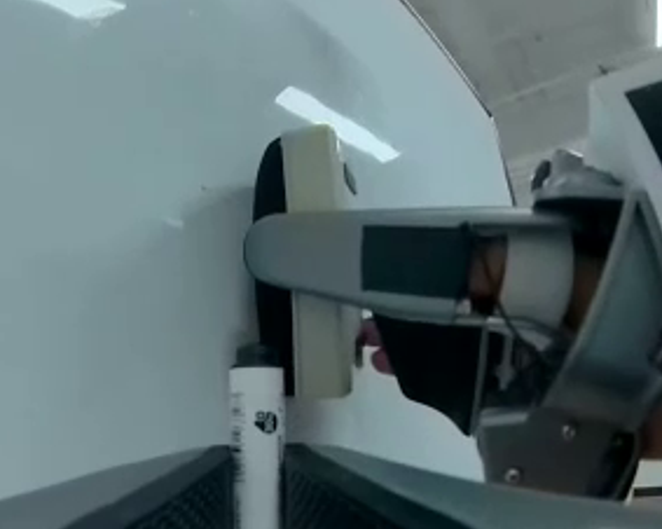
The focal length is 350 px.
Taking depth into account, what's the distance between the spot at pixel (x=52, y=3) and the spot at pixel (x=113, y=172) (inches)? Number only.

3.2

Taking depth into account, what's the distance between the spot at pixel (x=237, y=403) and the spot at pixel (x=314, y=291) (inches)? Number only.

1.7

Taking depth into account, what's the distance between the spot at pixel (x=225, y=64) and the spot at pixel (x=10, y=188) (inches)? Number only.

5.2

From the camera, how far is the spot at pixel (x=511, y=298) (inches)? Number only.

3.9

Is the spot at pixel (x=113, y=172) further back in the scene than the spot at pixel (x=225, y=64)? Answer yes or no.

no

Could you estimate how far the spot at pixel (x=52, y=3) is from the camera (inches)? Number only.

3.8

